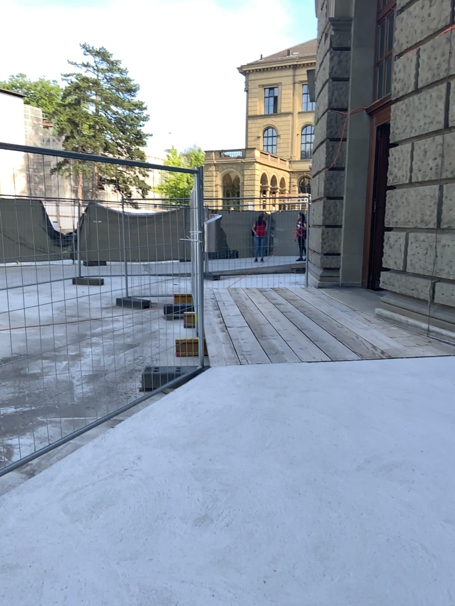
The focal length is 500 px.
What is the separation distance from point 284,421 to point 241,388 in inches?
27.5

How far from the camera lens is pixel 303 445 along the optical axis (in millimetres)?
3072

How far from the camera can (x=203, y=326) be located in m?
4.65

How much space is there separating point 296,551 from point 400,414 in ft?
5.31

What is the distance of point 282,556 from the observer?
2143mm

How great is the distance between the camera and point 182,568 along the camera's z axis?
2092 millimetres

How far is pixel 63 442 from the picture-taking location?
3408 mm

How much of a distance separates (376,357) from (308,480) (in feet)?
7.75

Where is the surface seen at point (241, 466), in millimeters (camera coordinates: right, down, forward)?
(86, 962, 2852)

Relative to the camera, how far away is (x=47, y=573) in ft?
6.84

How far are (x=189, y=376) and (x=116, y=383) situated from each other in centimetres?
67

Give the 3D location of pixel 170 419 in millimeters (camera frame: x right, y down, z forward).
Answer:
(-389, 853, 3504)

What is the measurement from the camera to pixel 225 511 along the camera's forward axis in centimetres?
246

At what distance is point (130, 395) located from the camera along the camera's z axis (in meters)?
4.46

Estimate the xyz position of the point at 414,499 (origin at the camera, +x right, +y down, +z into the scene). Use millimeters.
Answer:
(938, 1014, 2516)

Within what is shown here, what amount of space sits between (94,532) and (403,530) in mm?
1408

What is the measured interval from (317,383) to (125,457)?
5.71 ft

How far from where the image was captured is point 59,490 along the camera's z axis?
267cm
